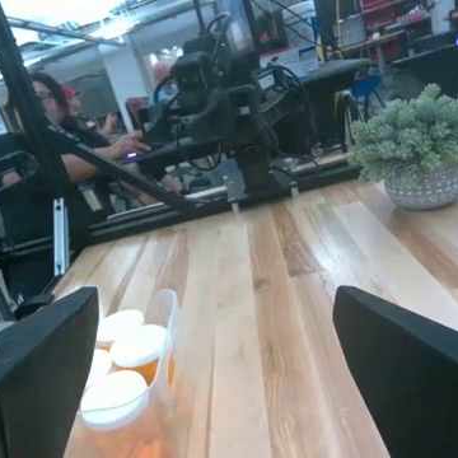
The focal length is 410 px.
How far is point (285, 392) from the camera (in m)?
0.32
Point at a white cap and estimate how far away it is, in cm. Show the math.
Pixel: (135, 350)
Edge pixels: (113, 360), (166, 334)
Size in the image = √((166 − 113)² + (360 − 334)²) = 59 px
Physical size ≈ 4.3 cm
Depth = focal length × physical size ÷ size in the image = 410 × 4.3 ÷ 59 = 29.9 cm
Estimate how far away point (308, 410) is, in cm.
30.1
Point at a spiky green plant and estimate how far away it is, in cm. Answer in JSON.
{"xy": [424, 132], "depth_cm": 45.2}
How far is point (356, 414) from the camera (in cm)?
28.4
